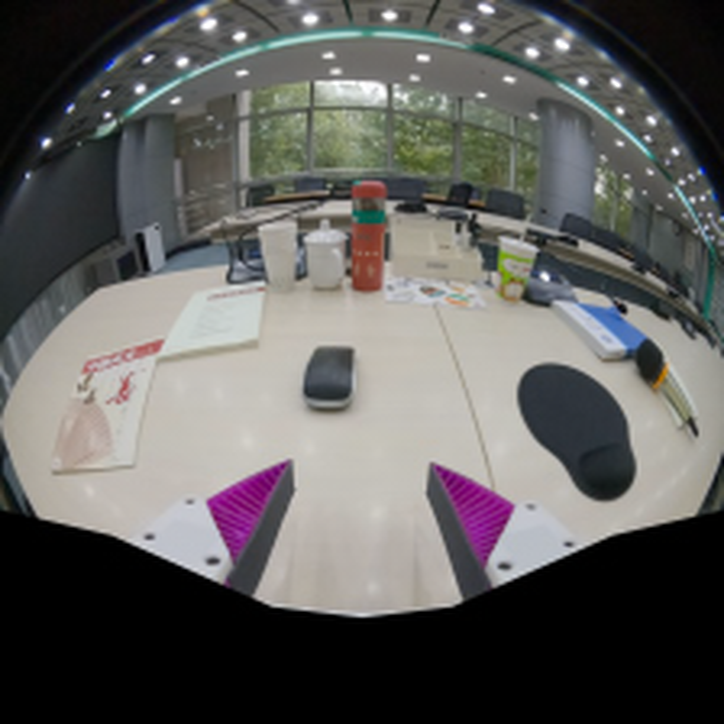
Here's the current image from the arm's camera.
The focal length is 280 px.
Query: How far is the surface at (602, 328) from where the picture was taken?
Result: Around 44.5 centimeters
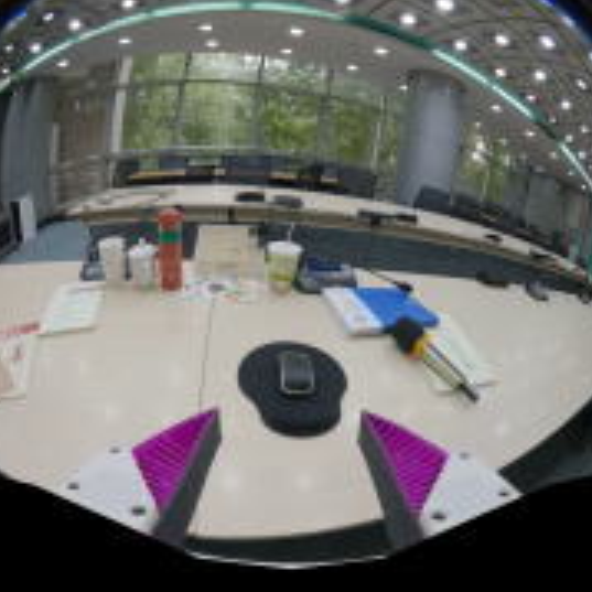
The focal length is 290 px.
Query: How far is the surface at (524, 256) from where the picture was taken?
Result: Around 239.4 centimeters
